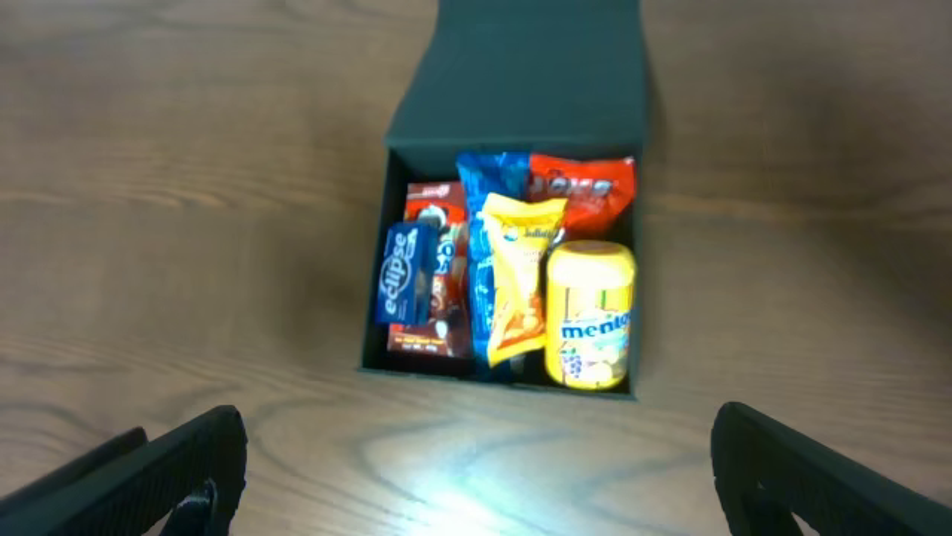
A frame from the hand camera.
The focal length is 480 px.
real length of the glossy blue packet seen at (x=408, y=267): 76mm
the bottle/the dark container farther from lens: the dark container
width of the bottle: 56mm
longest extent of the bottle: 99mm
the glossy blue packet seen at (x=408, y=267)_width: 41mm
